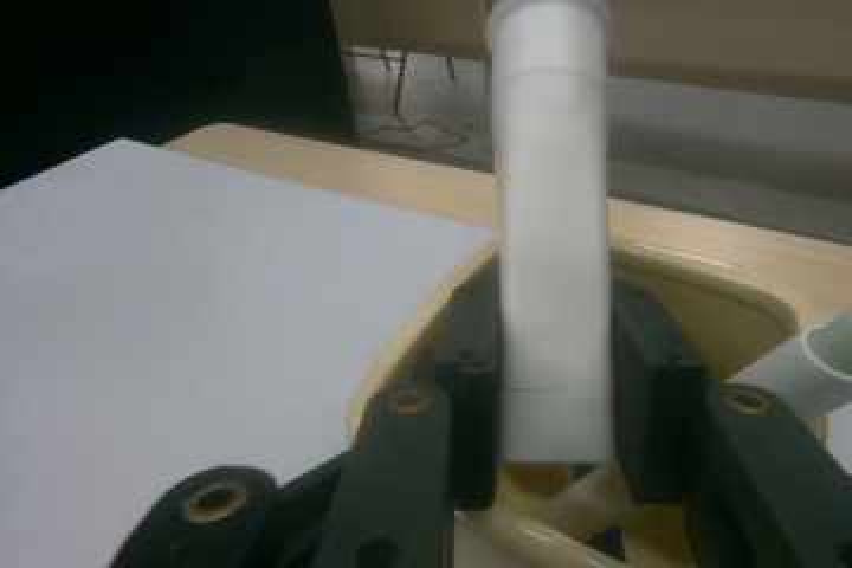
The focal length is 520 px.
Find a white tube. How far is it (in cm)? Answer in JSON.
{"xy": [841, 360], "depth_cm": 7.7}
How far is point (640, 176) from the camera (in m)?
1.687
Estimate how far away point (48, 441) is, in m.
0.235
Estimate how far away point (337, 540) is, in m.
0.047
